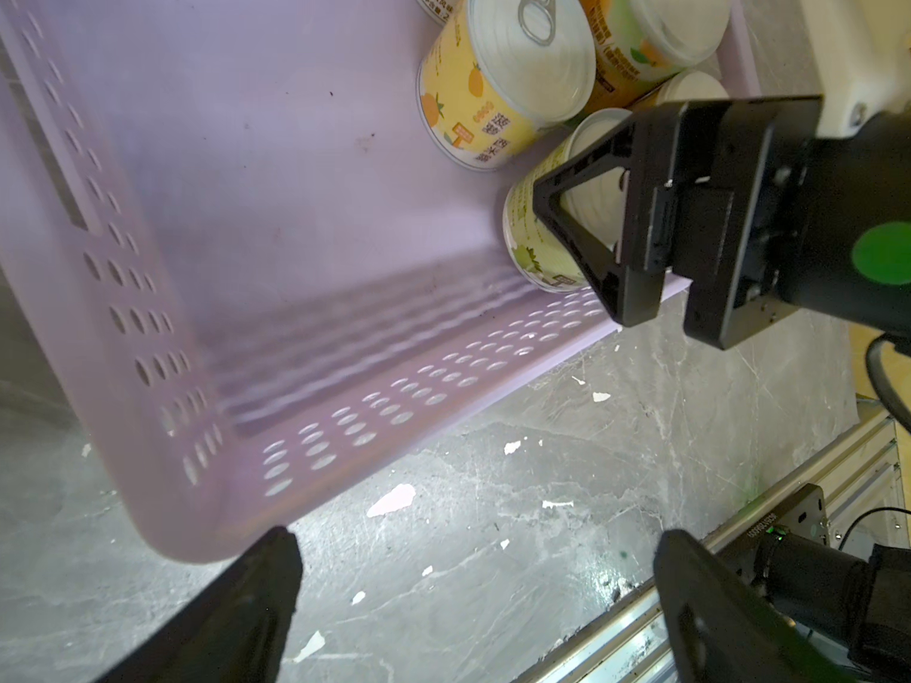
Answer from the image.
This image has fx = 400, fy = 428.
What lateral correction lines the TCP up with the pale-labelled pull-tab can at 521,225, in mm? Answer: 28mm to the right.
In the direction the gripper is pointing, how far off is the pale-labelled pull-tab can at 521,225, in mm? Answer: 159mm.
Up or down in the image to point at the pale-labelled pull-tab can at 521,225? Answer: Up.
